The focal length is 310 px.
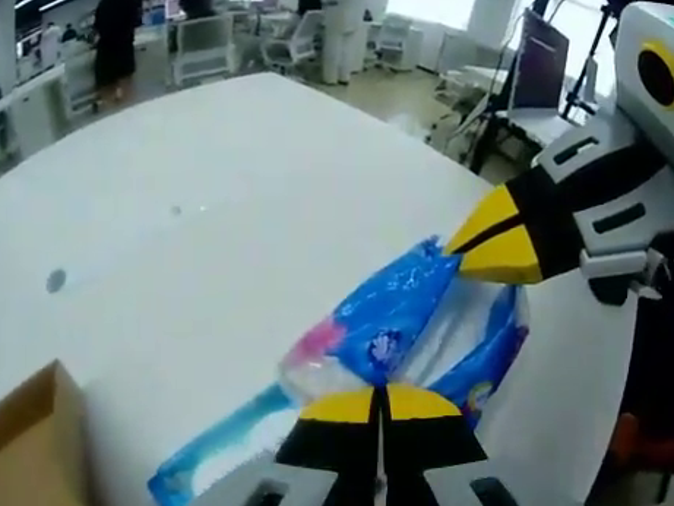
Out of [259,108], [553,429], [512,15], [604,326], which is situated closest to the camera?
[553,429]

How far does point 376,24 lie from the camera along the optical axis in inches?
131.11

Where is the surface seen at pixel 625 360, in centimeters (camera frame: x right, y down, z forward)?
(38.8, 15.5, 26.5)

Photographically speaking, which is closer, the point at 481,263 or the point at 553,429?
the point at 481,263

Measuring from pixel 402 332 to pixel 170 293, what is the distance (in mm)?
272

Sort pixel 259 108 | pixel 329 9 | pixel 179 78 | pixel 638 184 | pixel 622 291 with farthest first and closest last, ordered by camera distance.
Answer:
pixel 329 9
pixel 179 78
pixel 259 108
pixel 622 291
pixel 638 184

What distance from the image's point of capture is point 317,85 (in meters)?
3.11

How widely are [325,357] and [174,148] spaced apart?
1.786ft

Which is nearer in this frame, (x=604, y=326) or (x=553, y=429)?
(x=553, y=429)

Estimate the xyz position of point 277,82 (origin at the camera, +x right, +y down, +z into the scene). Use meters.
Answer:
(-0.195, -0.504, 0.814)

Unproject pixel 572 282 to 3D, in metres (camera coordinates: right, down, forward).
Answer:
(0.347, 0.047, 0.361)

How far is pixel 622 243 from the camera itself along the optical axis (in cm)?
8.3

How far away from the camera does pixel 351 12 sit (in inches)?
100.85

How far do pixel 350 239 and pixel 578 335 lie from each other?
12.90 inches

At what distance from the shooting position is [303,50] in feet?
8.34

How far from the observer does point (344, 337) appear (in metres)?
0.14

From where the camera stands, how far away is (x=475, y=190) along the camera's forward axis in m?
0.50

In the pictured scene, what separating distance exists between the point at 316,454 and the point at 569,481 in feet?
1.01

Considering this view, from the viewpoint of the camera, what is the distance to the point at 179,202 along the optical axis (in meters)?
0.40

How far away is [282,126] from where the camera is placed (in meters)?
0.59

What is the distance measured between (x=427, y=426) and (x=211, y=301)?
0.28 m

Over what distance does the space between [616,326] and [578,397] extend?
163 mm

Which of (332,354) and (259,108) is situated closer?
(332,354)
